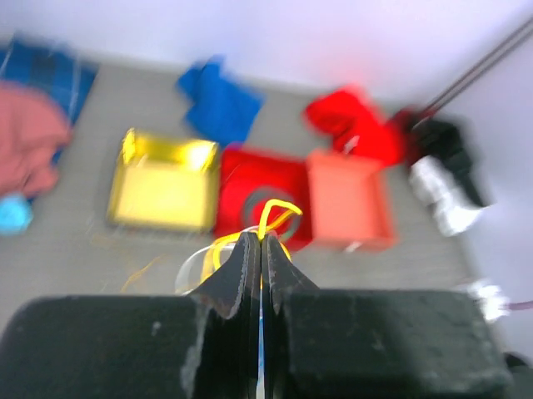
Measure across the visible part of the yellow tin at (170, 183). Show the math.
Real size ≈ 17.6 cm
Opposite edges: (115, 174), (218, 192)
Apparent size = √((218 - 115)² + (192 - 174)²) = 105 px
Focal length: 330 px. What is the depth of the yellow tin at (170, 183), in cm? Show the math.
Depth = focal length · real size / apparent size = 330 · 17.6 / 105 = 55.3 cm
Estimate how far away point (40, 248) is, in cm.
49.4
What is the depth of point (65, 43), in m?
0.64
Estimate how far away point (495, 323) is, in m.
0.77
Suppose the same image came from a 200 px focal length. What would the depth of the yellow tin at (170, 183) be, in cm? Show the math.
Depth = focal length · real size / apparent size = 200 · 17.6 / 105 = 33.5 cm
